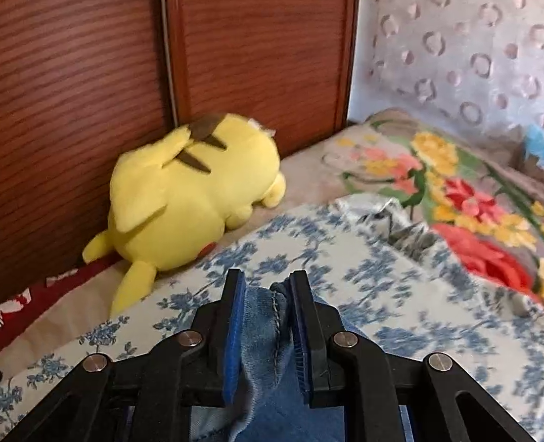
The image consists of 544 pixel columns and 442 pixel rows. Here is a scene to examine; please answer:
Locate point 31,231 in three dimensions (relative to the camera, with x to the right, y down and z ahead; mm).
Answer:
(-535, 33, 576)

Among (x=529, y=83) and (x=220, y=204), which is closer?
(x=220, y=204)

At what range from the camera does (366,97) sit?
7.086 ft

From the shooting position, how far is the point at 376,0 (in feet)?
5.498

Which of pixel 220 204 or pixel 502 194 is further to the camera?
pixel 502 194

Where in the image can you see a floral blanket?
(497, 225)

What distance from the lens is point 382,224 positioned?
2.332 feet

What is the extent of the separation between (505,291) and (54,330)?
92.5 centimetres

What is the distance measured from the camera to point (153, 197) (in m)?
0.594

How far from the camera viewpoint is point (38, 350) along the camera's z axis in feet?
1.462

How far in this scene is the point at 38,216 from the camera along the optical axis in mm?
576

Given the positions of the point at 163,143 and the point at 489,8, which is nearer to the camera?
the point at 163,143

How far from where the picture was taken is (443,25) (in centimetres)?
147.2

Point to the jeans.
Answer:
(269, 332)

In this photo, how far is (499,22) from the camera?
3.971ft

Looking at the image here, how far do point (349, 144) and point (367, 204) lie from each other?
40.0 cm

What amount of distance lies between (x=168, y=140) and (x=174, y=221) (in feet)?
0.603

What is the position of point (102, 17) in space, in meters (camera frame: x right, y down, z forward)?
(-0.333, -0.392, 0.475)

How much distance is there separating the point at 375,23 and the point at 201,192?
1.888 meters

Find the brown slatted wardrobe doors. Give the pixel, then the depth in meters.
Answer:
(67,33), 0.442 meters
